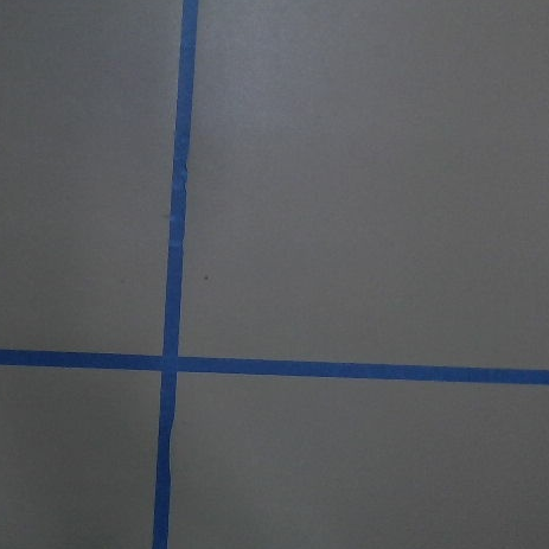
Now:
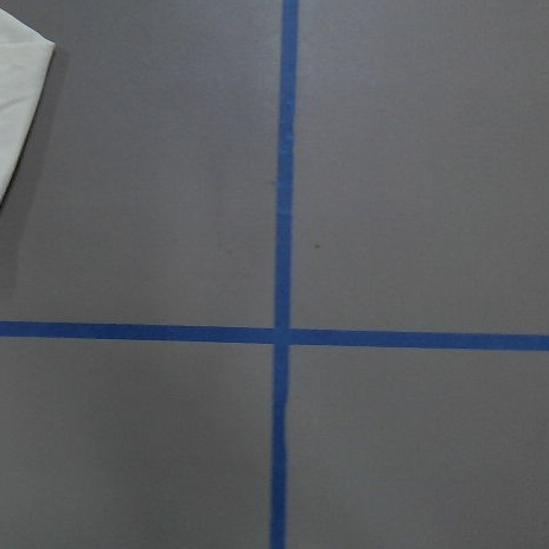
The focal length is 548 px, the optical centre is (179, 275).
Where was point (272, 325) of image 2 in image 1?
[160, 353]
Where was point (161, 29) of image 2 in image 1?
[62, 64]
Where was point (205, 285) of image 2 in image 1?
[98, 313]
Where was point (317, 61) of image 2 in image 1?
[209, 103]
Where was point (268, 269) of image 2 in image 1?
[159, 299]
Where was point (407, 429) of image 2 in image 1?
[286, 454]
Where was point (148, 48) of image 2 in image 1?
[49, 81]
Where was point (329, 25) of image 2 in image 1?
[221, 71]
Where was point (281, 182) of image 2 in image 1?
[173, 216]
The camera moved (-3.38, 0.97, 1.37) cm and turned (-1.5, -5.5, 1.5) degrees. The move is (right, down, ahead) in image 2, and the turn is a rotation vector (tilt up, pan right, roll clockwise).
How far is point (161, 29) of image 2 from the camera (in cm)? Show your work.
In image 1: (62, 64)
Lens distortion: small
With the camera's turn undone = (62, 64) rotated by (1.5, 5.5, -1.5) degrees = (110, 53)
Shift in x = 110 − 161 = -51 px
Pixels from centre = 110 − 179 = -69 px
Depth = (focal length × move right − pixels from centre × move ahead) ÷ shift = (548 × (-3.38) − (-69) × 1.37) ÷ (-51) = (-1852.24 − (-94.53)) ÷ (-51) = -1757.71 ÷ (-51) = 34.5 cm
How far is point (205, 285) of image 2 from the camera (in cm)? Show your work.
In image 1: (98, 313)
Lens distortion: small
With the camera's turn undone = (98, 313) rotated by (1.5, 5.5, -1.5) degrees = (152, 300)
Shift in x = 152 − 205 = -53 px
Pixels from centre = 152 − 179 = -27 px
Depth = (focal length × move right − pixels from centre × move ahead) ÷ shift = (548 × (-3.38) − (-27) × 1.37) ÷ (-53) = (-1852.24 − (-36.99)) ÷ (-53) = -1815.25 ÷ (-53) = 34.2 cm
